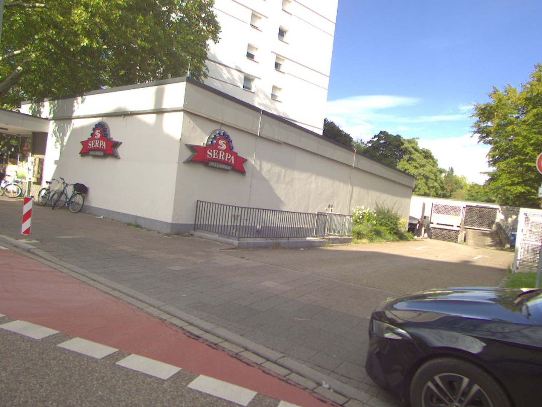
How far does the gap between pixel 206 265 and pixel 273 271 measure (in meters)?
1.38

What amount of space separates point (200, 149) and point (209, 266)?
4842 mm

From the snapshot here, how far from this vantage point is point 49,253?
729 cm

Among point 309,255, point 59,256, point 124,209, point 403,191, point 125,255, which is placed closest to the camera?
point 59,256

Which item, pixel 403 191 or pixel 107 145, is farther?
pixel 403 191

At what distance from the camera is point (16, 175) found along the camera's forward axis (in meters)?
17.3

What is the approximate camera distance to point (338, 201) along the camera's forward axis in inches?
749

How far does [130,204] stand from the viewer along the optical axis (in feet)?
40.5

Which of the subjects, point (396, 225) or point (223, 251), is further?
point (396, 225)

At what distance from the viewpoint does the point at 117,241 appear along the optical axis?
30.1 feet

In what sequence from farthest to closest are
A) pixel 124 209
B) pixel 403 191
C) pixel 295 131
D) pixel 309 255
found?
pixel 403 191
pixel 295 131
pixel 124 209
pixel 309 255

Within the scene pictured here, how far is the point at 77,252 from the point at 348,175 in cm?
1464

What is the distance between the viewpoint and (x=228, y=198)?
12709 millimetres

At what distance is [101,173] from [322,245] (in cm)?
846

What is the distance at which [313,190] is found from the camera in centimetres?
1702

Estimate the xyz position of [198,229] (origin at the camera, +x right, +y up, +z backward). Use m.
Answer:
(-2.28, -0.80, -11.81)

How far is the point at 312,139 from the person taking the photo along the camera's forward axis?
16.4m

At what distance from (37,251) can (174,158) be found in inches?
185

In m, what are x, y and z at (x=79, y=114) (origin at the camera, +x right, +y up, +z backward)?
(-7.44, 3.32, -14.75)

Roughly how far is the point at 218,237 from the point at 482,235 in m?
32.5

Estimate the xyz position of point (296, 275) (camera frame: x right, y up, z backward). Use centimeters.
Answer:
(51, -139, -747)

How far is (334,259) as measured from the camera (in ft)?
35.3

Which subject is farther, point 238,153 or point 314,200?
point 314,200
